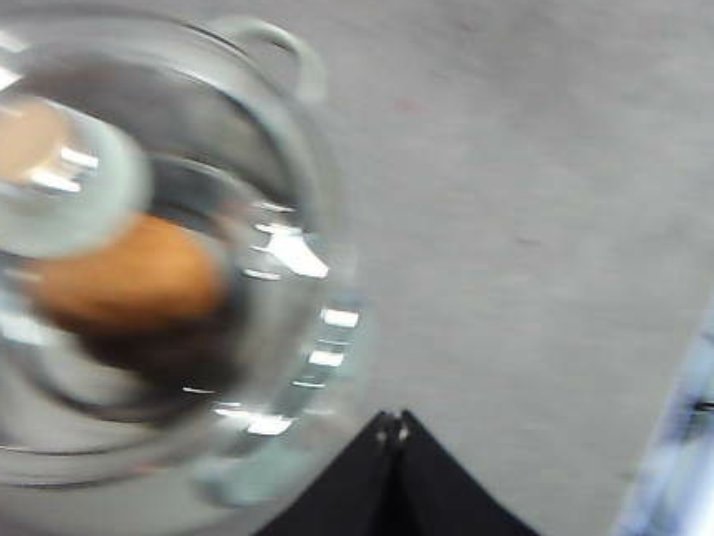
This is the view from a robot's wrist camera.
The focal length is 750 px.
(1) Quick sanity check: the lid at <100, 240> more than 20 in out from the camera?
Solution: no
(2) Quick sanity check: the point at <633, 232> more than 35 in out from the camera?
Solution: no
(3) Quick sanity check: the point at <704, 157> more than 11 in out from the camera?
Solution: yes
